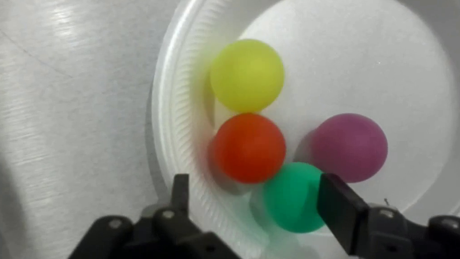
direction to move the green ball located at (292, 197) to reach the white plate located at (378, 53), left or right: right
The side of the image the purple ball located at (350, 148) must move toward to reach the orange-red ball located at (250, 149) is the left.
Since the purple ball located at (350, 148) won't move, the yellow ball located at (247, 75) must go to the right in the image to meet it.
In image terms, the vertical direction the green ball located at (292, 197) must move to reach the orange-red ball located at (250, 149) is up.
